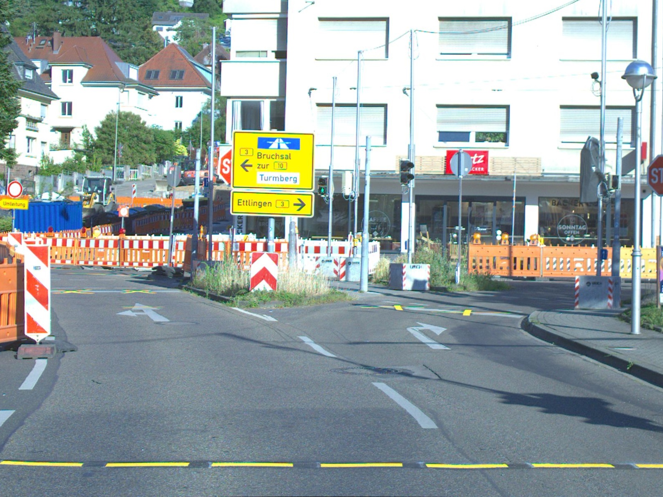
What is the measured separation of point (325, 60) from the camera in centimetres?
4963

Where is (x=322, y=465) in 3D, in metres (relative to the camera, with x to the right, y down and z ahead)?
(-0.06, 1.39, 9.18)

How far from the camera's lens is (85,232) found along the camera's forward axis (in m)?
58.5

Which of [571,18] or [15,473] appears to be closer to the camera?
[15,473]

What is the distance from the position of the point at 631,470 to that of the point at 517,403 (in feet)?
11.1

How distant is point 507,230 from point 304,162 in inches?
810

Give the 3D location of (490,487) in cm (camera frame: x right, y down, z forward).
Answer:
(95, 141, 847)

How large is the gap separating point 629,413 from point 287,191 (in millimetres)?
17713

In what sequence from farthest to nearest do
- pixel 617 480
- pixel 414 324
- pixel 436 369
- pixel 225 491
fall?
1. pixel 414 324
2. pixel 436 369
3. pixel 617 480
4. pixel 225 491

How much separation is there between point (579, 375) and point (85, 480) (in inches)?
303

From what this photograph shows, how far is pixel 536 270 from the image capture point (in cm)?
4222

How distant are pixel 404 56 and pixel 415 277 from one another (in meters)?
18.0

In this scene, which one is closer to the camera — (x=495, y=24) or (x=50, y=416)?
(x=50, y=416)

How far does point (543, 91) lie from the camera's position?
48.3m

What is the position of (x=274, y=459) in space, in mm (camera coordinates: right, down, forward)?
(-374, 1388, 9369)

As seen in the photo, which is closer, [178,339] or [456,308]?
[178,339]

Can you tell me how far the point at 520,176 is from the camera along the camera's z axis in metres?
47.0

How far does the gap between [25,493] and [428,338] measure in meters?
12.4

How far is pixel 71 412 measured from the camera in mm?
11556

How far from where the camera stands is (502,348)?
18731 millimetres

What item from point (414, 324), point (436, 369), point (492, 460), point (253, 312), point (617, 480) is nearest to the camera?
point (617, 480)

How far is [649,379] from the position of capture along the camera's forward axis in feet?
49.4

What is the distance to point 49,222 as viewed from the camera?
57949mm
